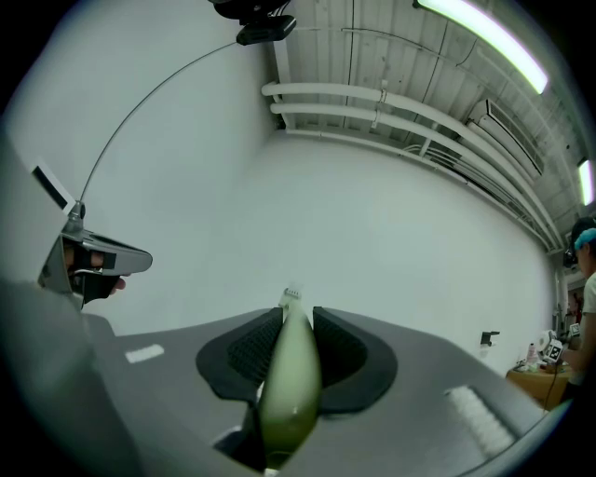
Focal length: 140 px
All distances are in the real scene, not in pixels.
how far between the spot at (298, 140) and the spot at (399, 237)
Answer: about 119.2cm
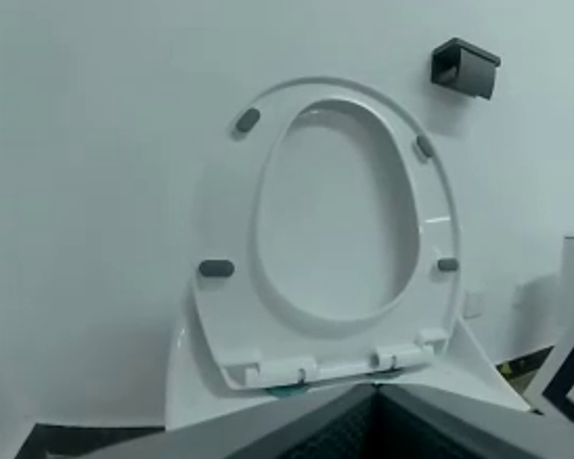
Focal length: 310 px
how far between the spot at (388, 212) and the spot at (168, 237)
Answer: about 46.5cm
